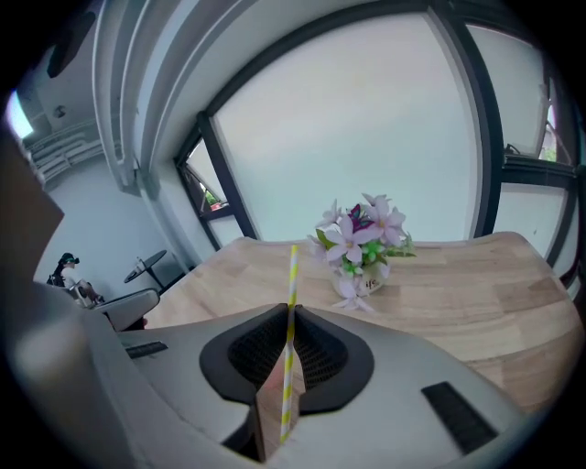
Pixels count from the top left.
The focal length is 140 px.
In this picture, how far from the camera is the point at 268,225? 115.8 cm.
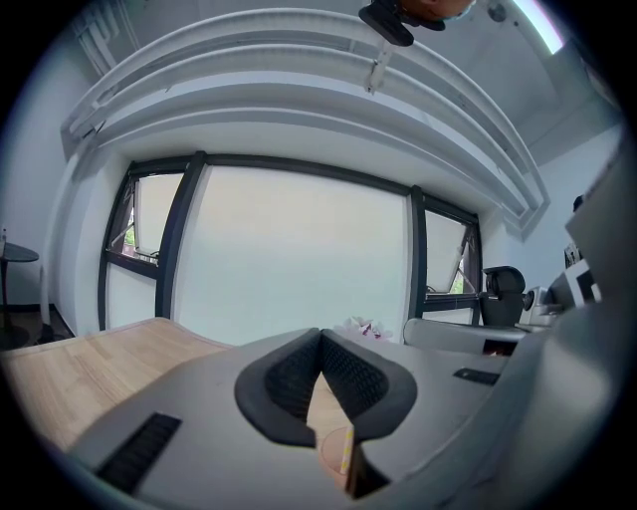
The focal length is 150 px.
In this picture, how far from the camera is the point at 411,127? 70.3 cm.
